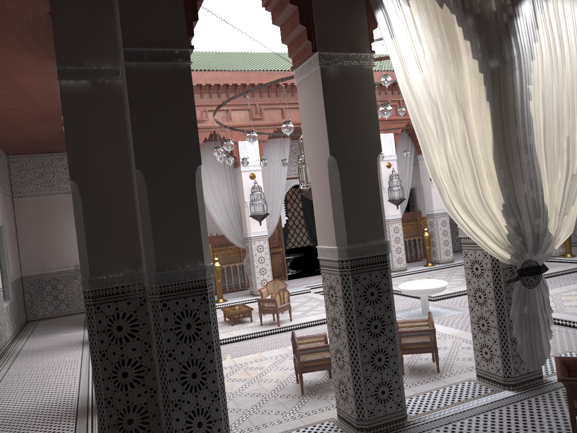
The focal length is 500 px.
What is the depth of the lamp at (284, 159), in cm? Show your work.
Edges: (282, 135), (284, 167)
True size ≈ 33.8 cm
Apparent size = √((284 - 282)² + (167 - 135)²) = 32 px
Depth = focal length × true size / apparent size = 500 × 33.8 / 32 = 528.1 cm
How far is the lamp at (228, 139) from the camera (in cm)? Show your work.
Edges: (224, 106), (224, 150)
True size ≈ 31.4 cm
Apparent size = 150 - 106 = 44 px
Depth = focal length × true size / apparent size = 500 × 31.4 / 44 = 356.8 cm
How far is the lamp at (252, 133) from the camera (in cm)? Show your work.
Edges: (247, 93), (247, 142)
True size ≈ 32.7 cm
Apparent size = 142 - 93 = 49 px
Depth = focal length × true size / apparent size = 500 × 32.7 / 49 = 333.7 cm
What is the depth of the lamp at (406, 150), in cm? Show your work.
Edges: (404, 128), (405, 157)
True size ≈ 33.6 cm
Apparent size = √((405 - 404)² + (157 - 128)²) = 29 px
Depth = focal length × true size / apparent size = 500 × 33.6 / 29 = 579.3 cm
